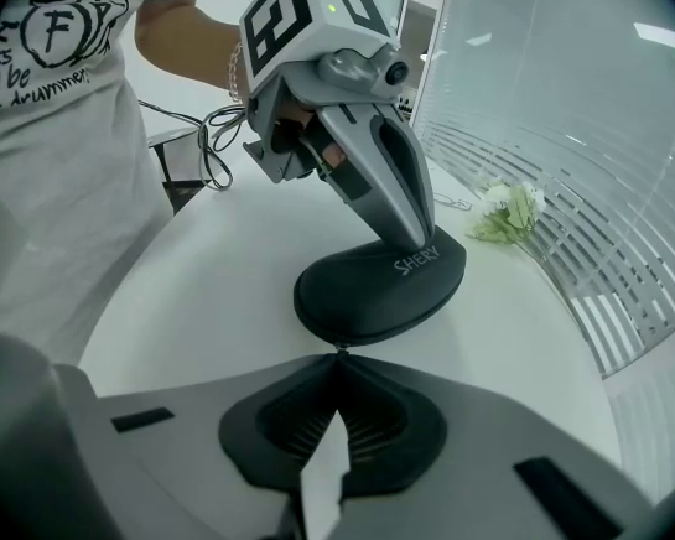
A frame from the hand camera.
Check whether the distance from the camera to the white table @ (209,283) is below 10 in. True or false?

True

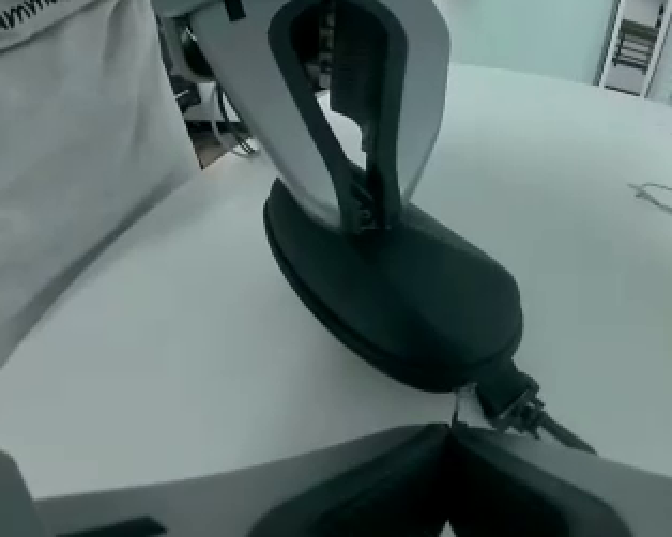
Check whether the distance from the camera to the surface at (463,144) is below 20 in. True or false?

True

